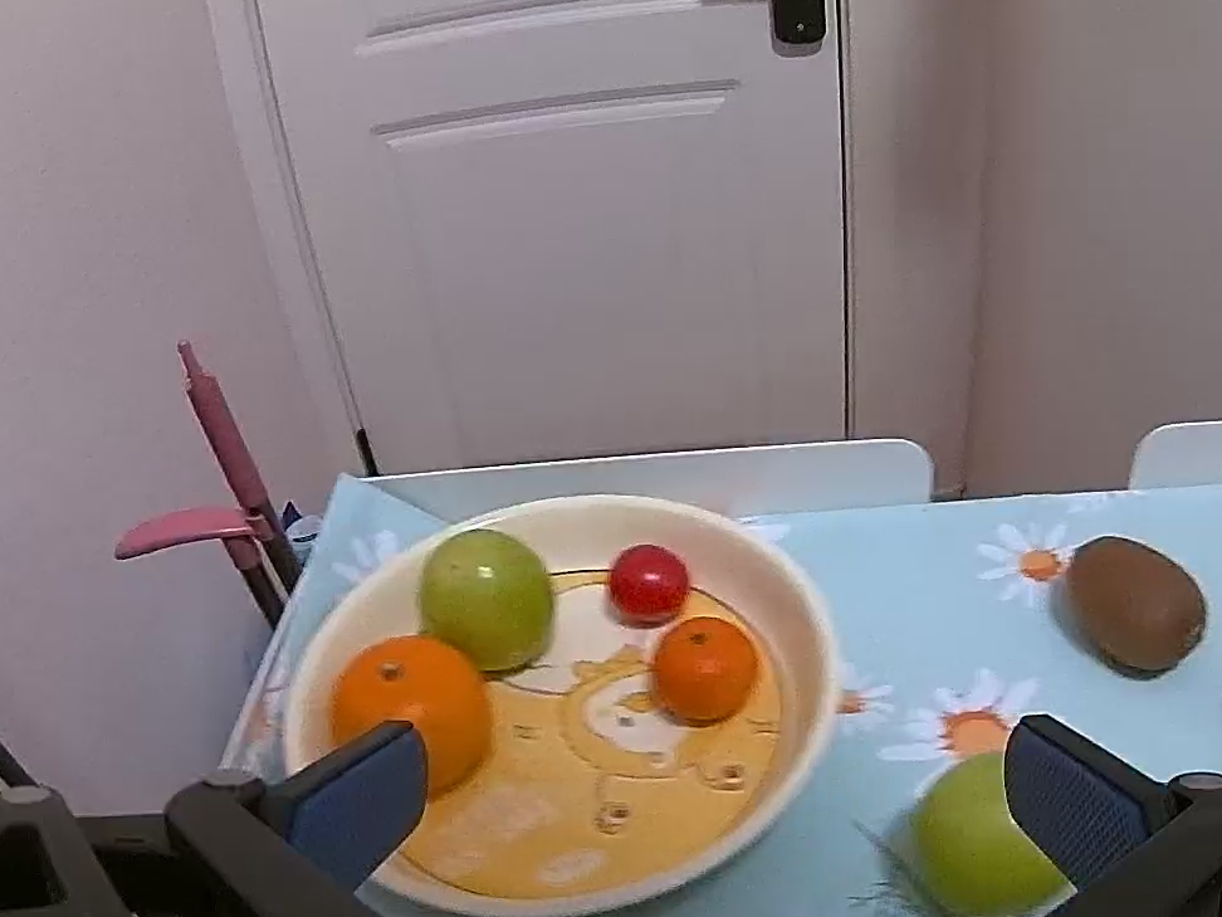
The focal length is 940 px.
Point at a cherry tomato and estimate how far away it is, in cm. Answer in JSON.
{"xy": [650, 583], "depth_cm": 36.5}
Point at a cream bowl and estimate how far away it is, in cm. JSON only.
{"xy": [800, 629], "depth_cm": 33.9}
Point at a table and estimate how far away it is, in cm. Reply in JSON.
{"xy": [1166, 741], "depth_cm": 31.3}
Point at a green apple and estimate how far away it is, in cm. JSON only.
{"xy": [488, 596], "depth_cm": 33.5}
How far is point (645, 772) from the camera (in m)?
0.32
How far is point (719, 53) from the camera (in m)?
1.08
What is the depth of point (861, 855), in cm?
29.1
